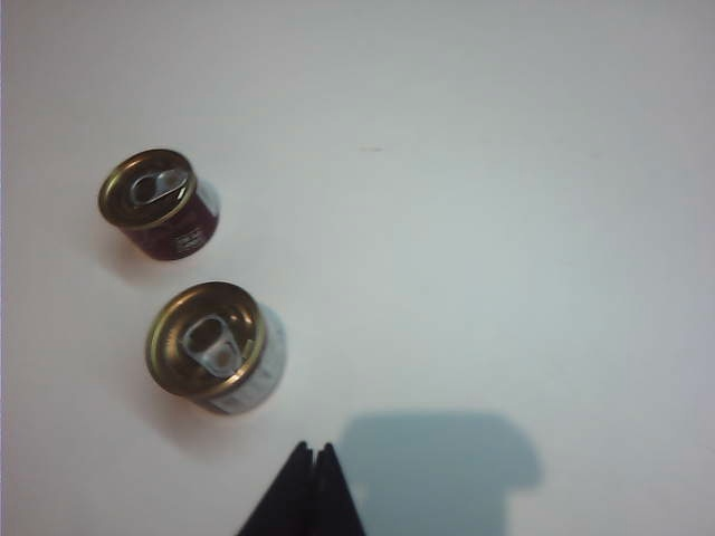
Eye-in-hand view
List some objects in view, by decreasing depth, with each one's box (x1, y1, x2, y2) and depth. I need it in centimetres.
- small metal can: [98, 150, 219, 260]; 27.7 cm
- small metal can: [146, 281, 286, 414]; 22.7 cm

